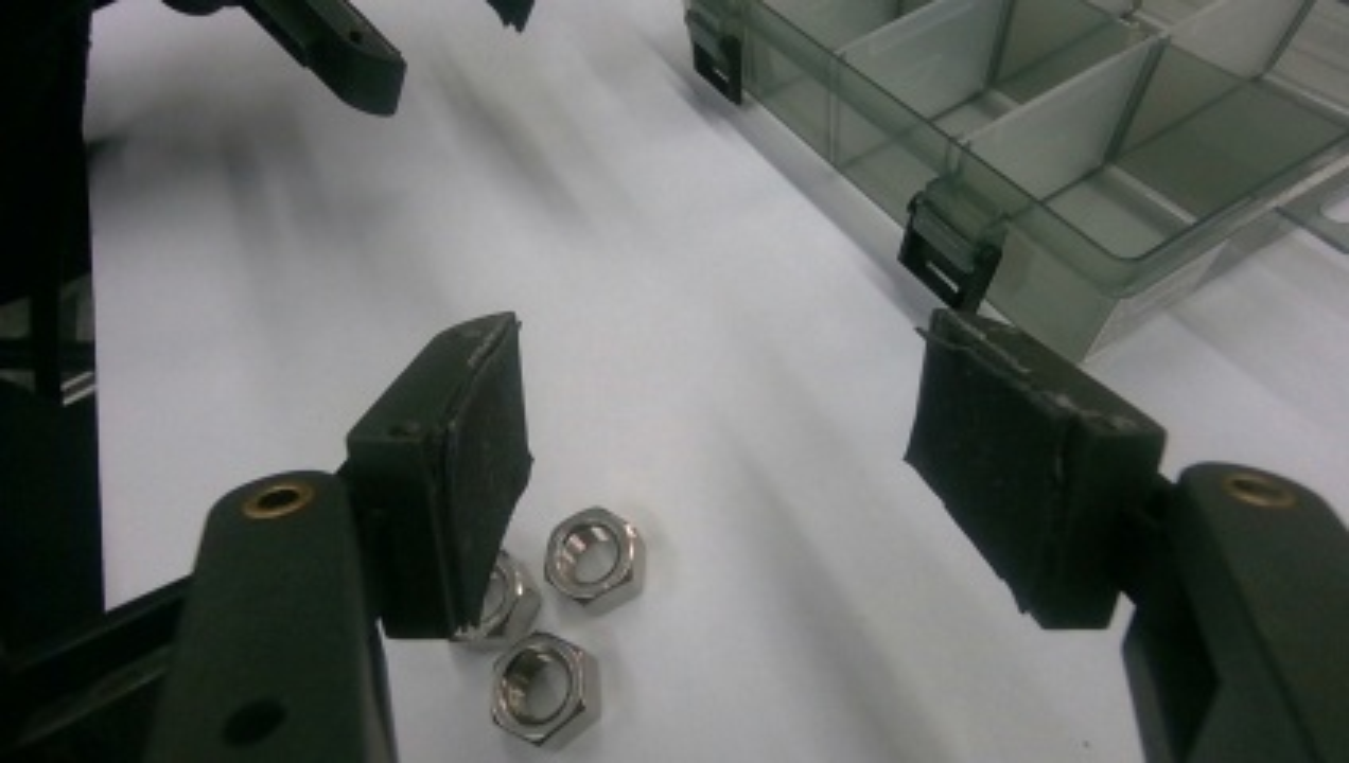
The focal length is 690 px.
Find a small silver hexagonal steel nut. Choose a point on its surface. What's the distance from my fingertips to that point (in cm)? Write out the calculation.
Where the fingertips would meet: at (728, 421), depth ≈ 11.2 cm
Small silver hexagonal steel nut: at (545, 675), depth ≈ 15.2 cm
Ahead = object depth − fingertip depth = 15.2 − 11.2 = 4.0 cm
Right of the fingertips ≈ -3.7 cm
Down from the fingertips ≈ 5.9 cm
Straight-line distance = √(ahead² + right² + down²) = √(4.0² + (-3.7)² + 5.9²) = 8.0 cm
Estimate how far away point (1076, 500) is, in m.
0.074
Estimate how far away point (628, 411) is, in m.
0.189
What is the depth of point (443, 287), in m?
0.227
